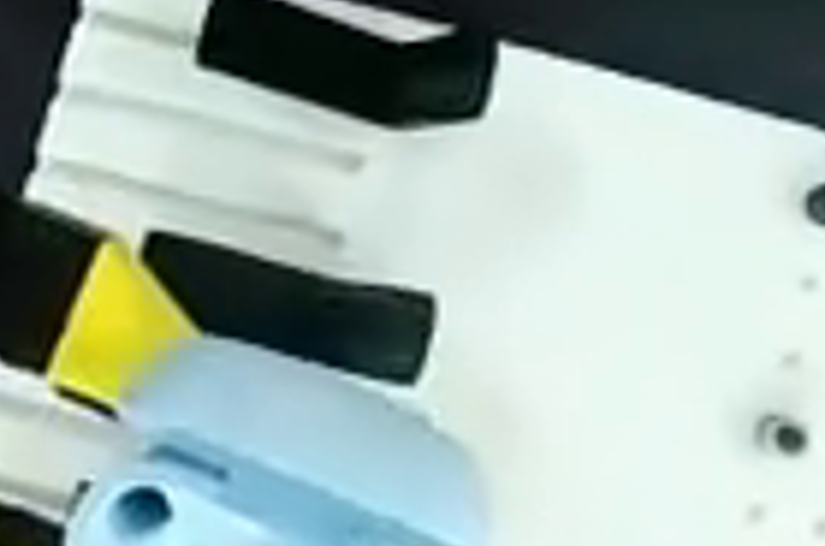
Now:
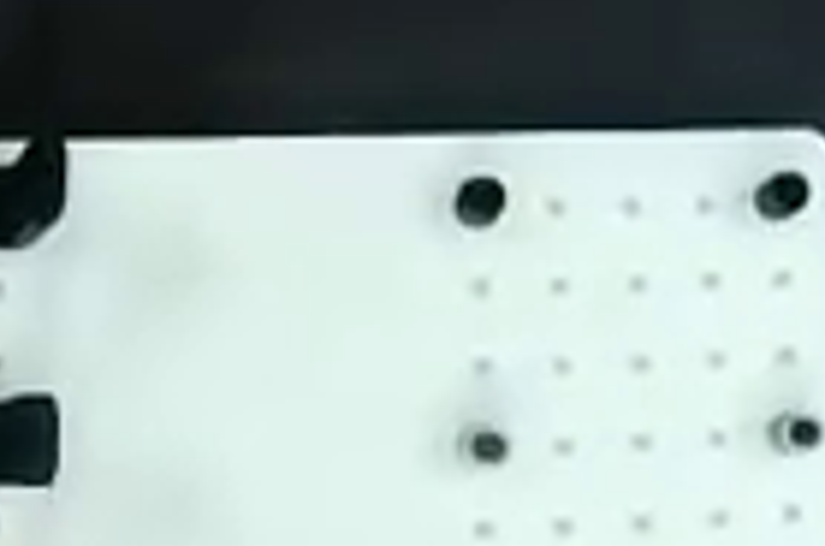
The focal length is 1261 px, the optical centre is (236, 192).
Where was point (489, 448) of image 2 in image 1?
[786, 438]
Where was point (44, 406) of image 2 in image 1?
[421, 303]
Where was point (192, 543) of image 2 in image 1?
[494, 464]
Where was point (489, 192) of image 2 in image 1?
out of view
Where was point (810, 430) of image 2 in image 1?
out of view
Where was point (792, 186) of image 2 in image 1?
out of view
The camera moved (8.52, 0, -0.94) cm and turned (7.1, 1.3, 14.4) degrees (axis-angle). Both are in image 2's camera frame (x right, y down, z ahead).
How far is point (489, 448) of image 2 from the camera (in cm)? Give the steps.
In image 1: (786, 438)
Lens distortion: too large to triangulate
Estimated depth ≈ 28.5 cm
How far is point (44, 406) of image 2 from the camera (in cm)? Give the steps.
In image 1: (421, 303)
Lens distortion: small
Without the rotation = (421, 303) rotated by (-7.1, -1.3, -14.4) degrees = (437, 414)
Shift in x = 437 - 44 = 393 px
Pixels from centre = 437 - 236 = 201 px
Depth = (focal length · move right - pixels from centre · move ahead) / shift = (1261 · 8.52 - 201 · (-0.94)) / 393 = (10743.72 - (-188.94)) / 393 = 10932.66 / 393 = 27.8 cm
